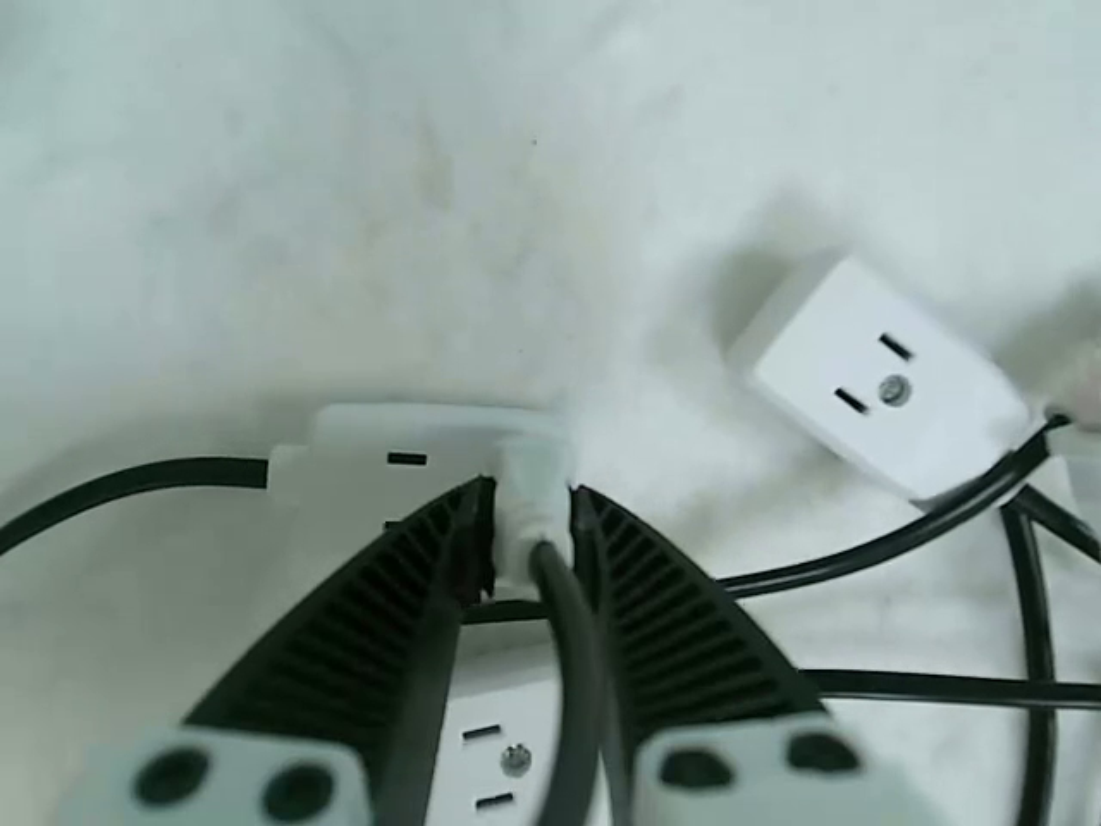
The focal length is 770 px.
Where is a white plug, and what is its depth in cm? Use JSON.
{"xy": [900, 396], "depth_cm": 13.6}
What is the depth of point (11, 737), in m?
0.144
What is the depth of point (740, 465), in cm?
15.3
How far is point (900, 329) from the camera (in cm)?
13.4
